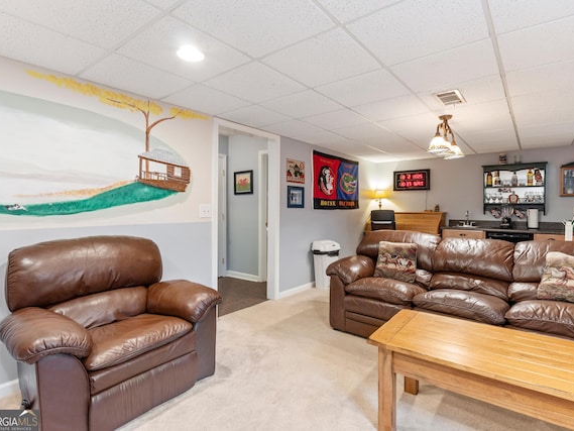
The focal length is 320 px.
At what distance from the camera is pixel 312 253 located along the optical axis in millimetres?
5055

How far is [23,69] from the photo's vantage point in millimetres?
2365

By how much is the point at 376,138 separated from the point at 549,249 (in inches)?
98.7

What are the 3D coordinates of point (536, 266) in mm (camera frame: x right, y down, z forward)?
(2289, 472, 2823)

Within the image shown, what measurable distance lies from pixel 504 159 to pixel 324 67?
15.6 ft

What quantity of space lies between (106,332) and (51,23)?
186 cm

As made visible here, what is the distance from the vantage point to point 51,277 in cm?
211

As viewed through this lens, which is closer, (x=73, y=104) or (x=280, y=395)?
(x=280, y=395)

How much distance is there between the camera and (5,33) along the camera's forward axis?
1963 mm

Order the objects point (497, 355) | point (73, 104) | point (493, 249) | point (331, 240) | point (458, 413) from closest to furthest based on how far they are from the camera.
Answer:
point (497, 355)
point (458, 413)
point (73, 104)
point (493, 249)
point (331, 240)

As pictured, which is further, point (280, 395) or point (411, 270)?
point (411, 270)

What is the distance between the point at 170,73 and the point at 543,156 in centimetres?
587

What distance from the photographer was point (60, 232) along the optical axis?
2.54 m

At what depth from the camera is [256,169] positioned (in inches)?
209

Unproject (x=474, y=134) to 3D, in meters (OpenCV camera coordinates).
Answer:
(2.58, -1.11, 4.25)

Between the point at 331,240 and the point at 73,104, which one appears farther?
the point at 331,240

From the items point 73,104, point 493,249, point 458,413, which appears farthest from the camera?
point 493,249

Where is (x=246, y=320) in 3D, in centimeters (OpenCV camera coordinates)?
(-45, 119, 360)

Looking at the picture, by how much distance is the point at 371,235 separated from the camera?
12.7 feet

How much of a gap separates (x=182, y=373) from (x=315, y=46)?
232 centimetres

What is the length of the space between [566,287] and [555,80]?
166cm

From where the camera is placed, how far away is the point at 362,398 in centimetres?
209

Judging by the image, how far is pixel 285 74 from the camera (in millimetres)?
2455
